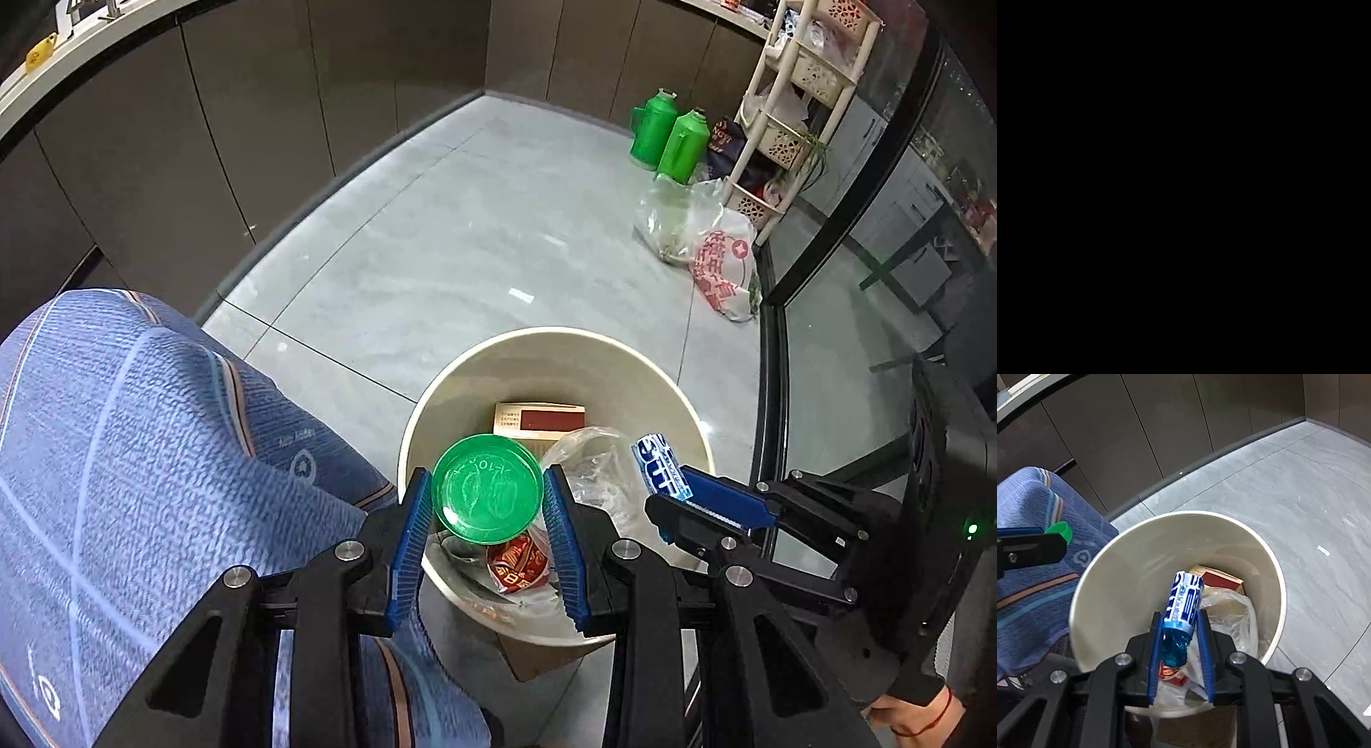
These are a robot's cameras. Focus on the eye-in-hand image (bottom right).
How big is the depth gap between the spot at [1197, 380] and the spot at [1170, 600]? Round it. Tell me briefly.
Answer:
65 centimetres, approximately.
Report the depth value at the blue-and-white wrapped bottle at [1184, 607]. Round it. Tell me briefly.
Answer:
Estimated at 12 centimetres.
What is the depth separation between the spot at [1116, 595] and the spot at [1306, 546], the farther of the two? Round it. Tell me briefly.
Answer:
44 centimetres farther.
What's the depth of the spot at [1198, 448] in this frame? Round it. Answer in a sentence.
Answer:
The spot at [1198, 448] sits about 104 centimetres away.
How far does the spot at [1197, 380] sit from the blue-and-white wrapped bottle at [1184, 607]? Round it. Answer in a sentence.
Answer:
I get 111 centimetres.
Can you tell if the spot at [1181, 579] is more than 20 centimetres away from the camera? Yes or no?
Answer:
No
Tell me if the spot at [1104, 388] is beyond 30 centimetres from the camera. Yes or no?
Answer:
Yes
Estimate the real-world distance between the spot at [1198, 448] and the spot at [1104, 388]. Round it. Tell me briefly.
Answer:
Around 59 centimetres.
